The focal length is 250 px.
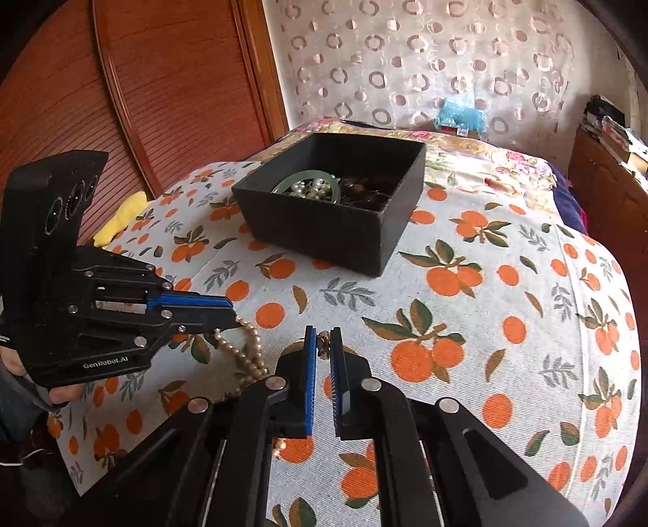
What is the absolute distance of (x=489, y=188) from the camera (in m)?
0.703

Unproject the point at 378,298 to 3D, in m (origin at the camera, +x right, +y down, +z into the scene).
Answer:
(0.037, 0.017, 0.164)

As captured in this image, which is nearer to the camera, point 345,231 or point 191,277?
point 345,231

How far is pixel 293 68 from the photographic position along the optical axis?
1.586m

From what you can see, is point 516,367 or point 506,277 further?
point 506,277

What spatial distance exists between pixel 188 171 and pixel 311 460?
1069 mm

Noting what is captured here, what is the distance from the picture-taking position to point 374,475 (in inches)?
3.66

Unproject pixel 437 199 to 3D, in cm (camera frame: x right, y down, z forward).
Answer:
(11.5, -7.4, 22.4)

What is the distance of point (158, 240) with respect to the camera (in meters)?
0.265

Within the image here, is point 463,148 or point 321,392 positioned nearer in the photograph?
point 321,392

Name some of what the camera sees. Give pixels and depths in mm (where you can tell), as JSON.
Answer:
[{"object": "pearl necklace", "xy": [246, 356]}, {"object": "wooden door", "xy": [161, 81]}, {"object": "yellow cloth", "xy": [121, 219], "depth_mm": 496}]

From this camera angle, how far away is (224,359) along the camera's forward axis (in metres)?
0.150

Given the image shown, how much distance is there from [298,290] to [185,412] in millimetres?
125

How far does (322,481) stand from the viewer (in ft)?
0.310

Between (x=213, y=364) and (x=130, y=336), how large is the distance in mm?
65

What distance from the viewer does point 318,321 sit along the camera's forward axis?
0.160 metres

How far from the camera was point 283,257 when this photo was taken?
0.203 meters

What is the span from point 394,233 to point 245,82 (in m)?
1.263
